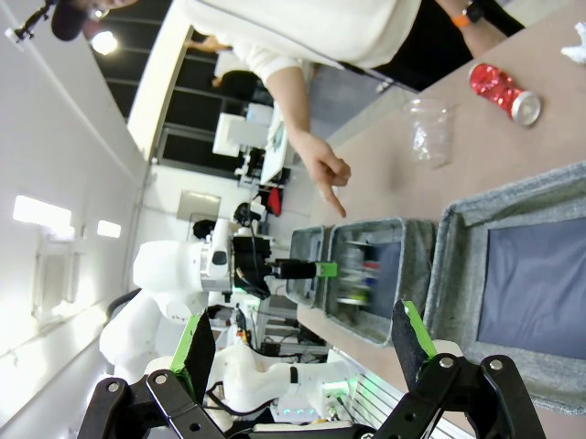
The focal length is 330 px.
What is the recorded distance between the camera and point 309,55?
0.637 meters

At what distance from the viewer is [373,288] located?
70.6 centimetres

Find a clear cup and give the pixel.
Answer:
(428, 131)

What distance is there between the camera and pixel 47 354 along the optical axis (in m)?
2.242

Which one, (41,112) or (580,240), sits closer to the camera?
(580,240)

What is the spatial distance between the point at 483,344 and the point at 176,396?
16.84 inches

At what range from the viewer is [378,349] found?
0.645 metres

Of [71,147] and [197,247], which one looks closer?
[197,247]

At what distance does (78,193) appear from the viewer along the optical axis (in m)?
2.942

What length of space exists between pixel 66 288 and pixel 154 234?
105.61 inches

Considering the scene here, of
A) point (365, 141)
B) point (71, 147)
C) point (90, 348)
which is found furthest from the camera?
point (90, 348)

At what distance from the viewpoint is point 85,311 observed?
3.246 meters

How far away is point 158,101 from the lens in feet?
18.301

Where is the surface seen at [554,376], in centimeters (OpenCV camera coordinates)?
(28.6, 16.2, 25.5)

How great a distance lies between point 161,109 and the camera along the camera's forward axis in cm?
558.5

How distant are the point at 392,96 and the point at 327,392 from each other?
235.4 cm

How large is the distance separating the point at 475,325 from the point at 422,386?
1.291ft

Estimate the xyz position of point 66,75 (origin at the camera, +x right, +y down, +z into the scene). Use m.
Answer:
(-1.899, -1.283, 2.159)
